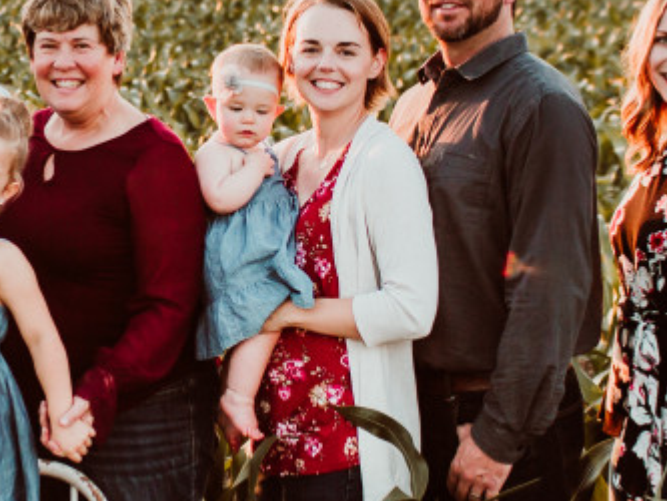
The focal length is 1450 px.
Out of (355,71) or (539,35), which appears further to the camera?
(539,35)

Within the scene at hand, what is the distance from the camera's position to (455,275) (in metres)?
3.24

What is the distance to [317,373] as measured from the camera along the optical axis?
3122 mm

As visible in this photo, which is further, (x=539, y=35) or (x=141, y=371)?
(x=539, y=35)

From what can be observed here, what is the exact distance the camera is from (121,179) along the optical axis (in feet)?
9.41

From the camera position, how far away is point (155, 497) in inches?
122

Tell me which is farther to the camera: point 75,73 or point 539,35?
point 539,35

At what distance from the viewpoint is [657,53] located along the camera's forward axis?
126 inches

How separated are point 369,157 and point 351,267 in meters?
0.23

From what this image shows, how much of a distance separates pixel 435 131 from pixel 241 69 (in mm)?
547

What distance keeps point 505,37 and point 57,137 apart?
3.42ft

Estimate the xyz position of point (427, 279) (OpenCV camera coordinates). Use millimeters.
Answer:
(174, 55, 3052)

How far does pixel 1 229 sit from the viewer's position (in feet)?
9.64

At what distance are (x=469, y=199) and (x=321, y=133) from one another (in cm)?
34

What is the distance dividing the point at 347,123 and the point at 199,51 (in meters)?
12.4

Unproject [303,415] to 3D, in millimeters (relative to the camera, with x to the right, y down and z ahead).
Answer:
(-74, 345, 3140)

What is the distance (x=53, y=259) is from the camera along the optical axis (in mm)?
2921

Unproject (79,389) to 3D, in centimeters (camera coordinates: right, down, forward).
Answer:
(-51, 28, 290)

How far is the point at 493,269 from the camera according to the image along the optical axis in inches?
128

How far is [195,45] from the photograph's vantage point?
15707 millimetres

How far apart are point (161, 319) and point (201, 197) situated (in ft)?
0.92
